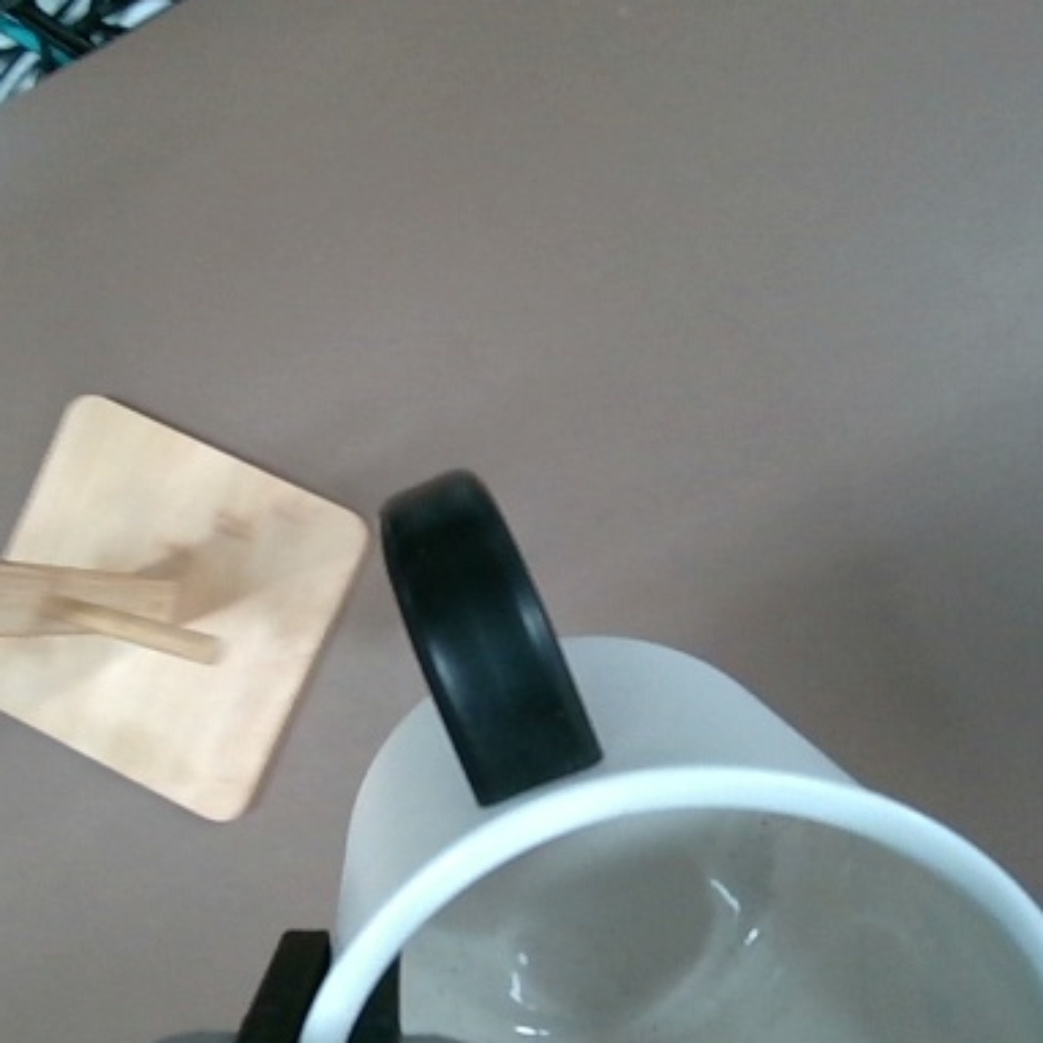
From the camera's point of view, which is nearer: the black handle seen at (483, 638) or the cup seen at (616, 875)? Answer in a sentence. The black handle is closer to the camera.
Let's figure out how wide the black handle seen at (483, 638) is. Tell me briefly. Around 0.015m, I'd say.
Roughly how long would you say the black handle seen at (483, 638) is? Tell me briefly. Estimated 0.038m.
